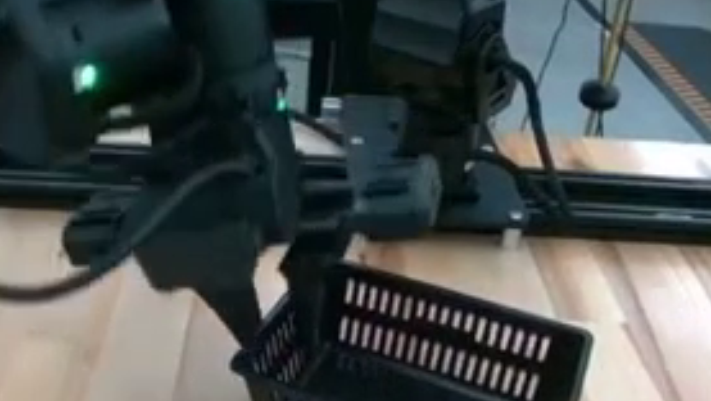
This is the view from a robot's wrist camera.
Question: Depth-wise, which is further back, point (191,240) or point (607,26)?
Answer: It would be point (607,26).

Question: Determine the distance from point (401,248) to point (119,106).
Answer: roughly 31.6 centimeters

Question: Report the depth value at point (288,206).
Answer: Roughly 33.8 centimeters.

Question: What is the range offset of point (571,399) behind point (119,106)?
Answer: That's about 8.6 centimeters.

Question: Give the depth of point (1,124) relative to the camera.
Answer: I'd estimate 28.9 centimeters.

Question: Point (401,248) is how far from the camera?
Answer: Close to 57.8 centimeters.

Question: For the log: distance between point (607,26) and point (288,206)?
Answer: Somewhere around 107.5 centimeters.

